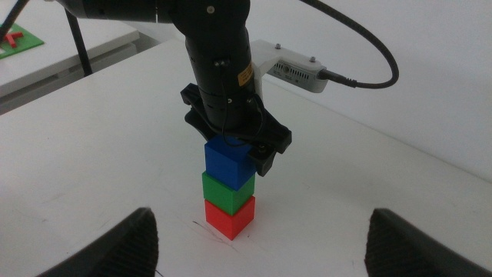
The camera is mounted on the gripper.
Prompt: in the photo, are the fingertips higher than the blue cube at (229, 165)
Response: No.

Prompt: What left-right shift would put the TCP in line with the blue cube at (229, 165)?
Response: Left by 27 mm.

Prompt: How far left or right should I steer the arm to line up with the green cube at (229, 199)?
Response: Left by 29 mm.

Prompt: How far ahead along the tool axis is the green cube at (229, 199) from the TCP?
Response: Roughly 284 mm.

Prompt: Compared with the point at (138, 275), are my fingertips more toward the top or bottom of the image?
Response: Top.

